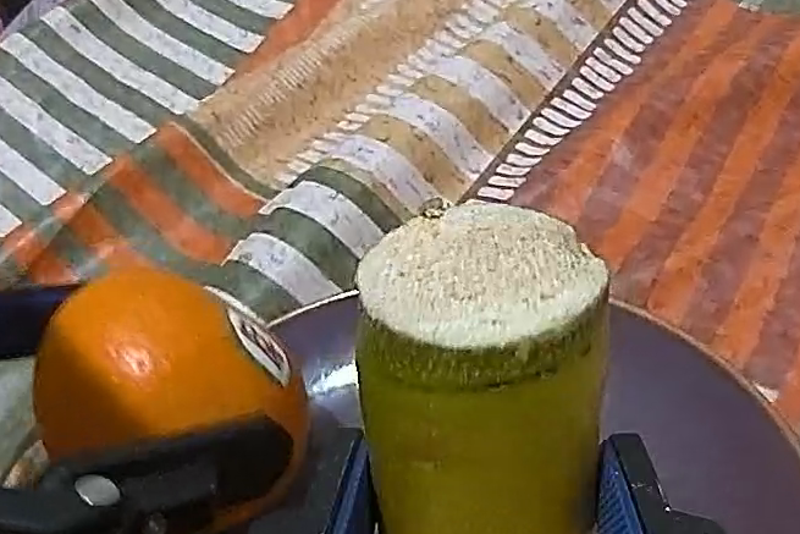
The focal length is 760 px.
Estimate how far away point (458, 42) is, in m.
0.34
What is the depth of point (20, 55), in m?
0.32
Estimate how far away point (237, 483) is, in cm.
13.7
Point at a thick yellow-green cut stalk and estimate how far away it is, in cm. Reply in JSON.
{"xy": [484, 330], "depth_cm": 9.2}
